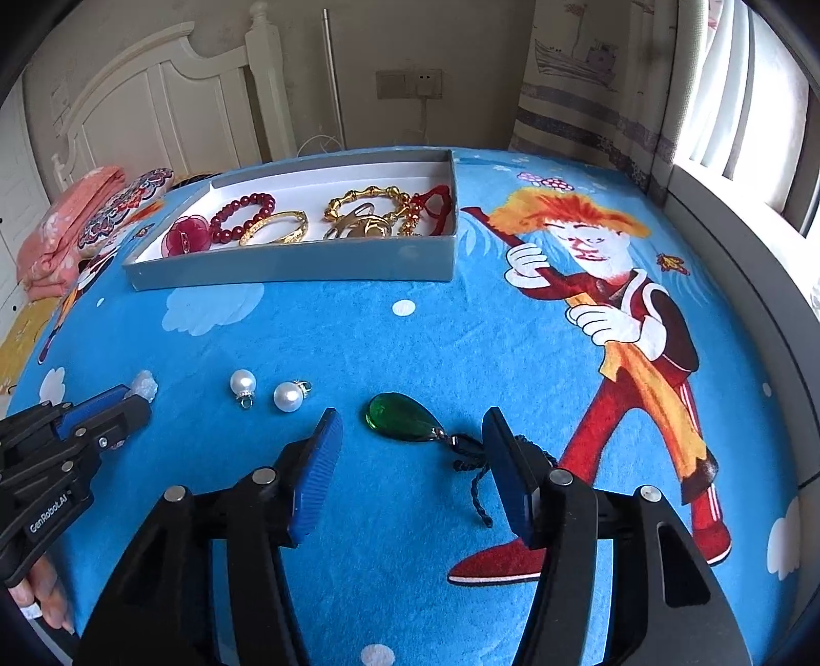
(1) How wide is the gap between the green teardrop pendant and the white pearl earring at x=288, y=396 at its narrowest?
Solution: 31 mm.
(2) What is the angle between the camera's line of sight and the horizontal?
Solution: 50°.
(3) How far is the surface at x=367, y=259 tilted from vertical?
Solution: 2°.
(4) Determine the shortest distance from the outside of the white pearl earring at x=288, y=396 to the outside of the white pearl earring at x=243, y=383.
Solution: 16 mm.
